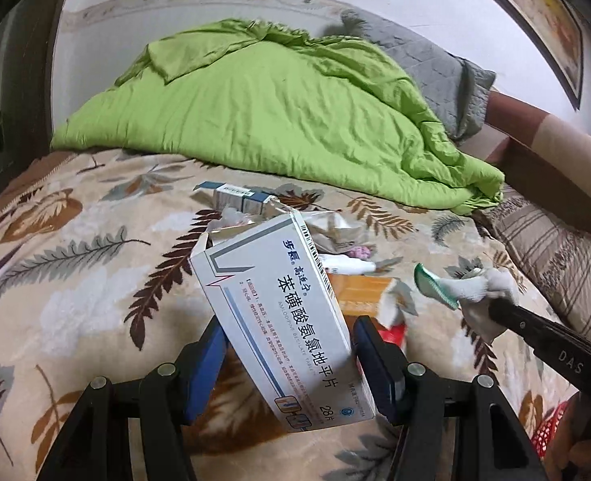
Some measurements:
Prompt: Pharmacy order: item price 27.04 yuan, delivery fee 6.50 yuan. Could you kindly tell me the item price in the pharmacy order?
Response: 27.04 yuan

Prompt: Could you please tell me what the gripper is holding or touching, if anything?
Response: The gripper is holding a white box with Chinese writing on it between its two jaws.

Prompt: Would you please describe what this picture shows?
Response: A black gripper holds a white printed box above a leaf-patterned surface with several small items on it, while a second gripper at the right holds a white and green object and a bright green cover lies bunched up behind.

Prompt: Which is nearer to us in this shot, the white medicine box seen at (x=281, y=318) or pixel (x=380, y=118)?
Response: The white medicine box seen at (x=281, y=318).

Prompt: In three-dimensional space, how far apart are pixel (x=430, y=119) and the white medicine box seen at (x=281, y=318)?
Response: Approx. 78.0cm.

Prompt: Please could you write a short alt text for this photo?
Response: Two black grippers pick up items from a surface covered in leaf-patterned fabric.

